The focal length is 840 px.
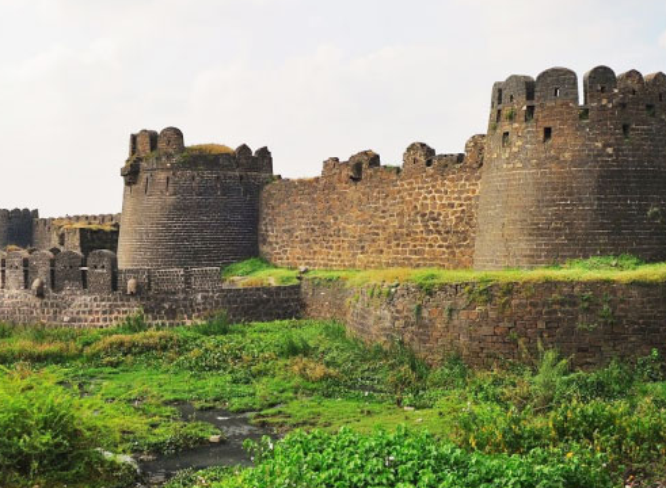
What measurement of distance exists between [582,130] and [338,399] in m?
7.23

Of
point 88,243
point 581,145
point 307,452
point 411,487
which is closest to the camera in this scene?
point 411,487

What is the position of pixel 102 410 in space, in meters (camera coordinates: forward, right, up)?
(12.18, -3.32, -2.39)

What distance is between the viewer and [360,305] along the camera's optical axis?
57.9 ft

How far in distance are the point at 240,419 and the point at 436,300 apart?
4294 mm

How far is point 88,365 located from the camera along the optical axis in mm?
18028

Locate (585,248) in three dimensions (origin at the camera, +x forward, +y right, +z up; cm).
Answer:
(1613, 487, -9)

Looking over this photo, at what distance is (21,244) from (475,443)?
42385 millimetres

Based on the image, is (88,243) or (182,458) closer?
(182,458)

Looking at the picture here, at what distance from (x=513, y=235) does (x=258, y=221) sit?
12.4 metres

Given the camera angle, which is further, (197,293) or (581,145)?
(197,293)

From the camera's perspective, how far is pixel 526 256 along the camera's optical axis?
16823mm

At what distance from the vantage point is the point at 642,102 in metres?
16.2

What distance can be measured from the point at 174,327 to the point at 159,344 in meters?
2.53

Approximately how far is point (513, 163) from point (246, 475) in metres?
11.4

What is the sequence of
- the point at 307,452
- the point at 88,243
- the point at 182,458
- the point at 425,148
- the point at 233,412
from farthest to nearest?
the point at 88,243, the point at 425,148, the point at 233,412, the point at 182,458, the point at 307,452

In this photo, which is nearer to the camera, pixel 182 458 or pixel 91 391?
pixel 182 458

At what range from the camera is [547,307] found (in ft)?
46.2

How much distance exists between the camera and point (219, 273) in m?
22.3

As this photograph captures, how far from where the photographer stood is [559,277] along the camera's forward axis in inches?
561

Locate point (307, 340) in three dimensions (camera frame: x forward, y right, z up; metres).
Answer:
(18.47, -0.56, -2.13)

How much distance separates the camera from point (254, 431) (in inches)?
491

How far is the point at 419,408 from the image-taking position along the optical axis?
12.9 m
